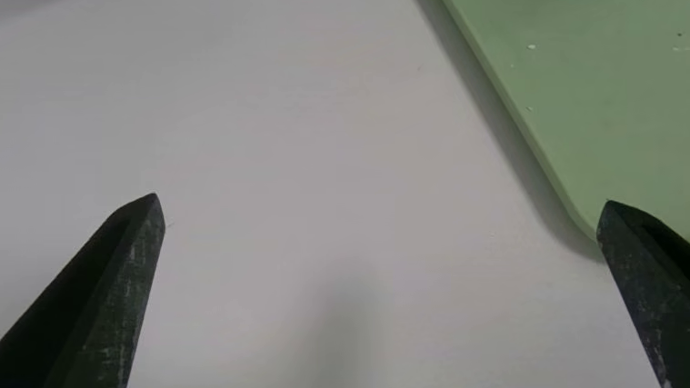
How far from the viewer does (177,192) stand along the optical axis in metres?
0.237

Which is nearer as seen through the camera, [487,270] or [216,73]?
[487,270]

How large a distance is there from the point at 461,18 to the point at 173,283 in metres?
0.161

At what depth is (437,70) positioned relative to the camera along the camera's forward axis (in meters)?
0.256

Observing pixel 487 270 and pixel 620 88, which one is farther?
pixel 620 88

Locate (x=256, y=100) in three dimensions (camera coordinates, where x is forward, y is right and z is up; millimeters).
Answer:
(253, -38, 40)

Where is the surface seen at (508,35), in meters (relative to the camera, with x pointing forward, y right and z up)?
(0.258, 0.070, 0.068)

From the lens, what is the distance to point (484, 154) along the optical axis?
240mm

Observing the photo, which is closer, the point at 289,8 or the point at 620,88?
the point at 620,88

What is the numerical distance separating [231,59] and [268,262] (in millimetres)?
95

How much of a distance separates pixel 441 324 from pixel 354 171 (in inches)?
2.76

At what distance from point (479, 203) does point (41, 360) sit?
184 millimetres

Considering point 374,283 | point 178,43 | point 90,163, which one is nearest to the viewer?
point 374,283

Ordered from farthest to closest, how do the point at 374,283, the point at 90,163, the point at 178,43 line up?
1. the point at 178,43
2. the point at 90,163
3. the point at 374,283

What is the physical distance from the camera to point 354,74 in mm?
256

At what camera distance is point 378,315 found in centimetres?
21.6

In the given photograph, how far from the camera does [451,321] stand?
8.47 inches

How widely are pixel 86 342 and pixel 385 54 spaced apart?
20.4 centimetres

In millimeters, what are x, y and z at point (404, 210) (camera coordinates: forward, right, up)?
(232, 23, -7)

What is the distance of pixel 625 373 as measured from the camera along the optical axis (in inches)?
8.12

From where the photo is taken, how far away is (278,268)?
22.4 cm

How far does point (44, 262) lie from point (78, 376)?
0.172 meters

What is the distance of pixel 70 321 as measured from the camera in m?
0.082
